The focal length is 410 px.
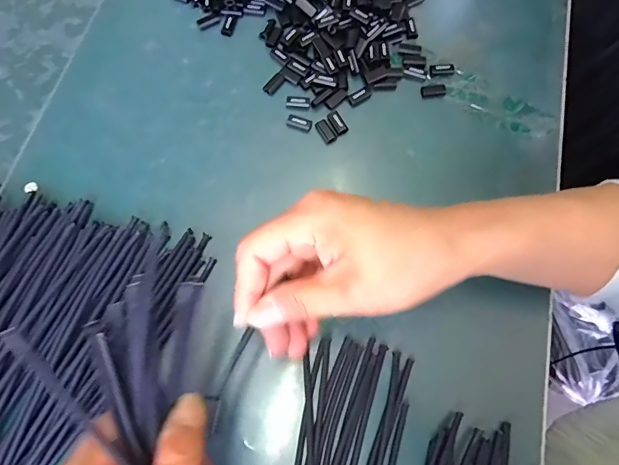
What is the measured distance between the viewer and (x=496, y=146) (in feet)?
1.09

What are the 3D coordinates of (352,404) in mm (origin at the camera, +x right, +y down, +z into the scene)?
(28, 112, 271)

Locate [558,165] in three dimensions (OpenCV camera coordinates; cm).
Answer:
(19.4, -5.3, 32.4)

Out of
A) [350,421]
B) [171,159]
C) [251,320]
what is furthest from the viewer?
[171,159]

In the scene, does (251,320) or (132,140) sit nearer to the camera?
(251,320)

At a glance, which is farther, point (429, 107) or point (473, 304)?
point (429, 107)

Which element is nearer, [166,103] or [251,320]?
[251,320]

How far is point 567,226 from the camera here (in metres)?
0.22

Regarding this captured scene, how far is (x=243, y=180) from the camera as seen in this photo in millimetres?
328

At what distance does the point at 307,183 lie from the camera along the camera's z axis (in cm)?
33.0

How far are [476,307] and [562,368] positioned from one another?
25.38 inches

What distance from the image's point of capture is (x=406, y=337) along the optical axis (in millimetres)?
282

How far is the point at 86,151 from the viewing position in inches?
12.82

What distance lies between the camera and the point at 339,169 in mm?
329

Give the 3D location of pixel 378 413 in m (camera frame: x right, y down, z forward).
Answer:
(0.045, 0.117, 0.269)

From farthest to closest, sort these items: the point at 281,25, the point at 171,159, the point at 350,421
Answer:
the point at 281,25 → the point at 171,159 → the point at 350,421

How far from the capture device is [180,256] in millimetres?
295

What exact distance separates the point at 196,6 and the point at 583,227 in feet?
1.17

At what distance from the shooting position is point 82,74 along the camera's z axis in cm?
35.3

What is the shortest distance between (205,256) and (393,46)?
239mm

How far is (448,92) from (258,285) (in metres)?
0.24

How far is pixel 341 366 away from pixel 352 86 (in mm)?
223

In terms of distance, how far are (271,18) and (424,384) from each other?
12.74 inches
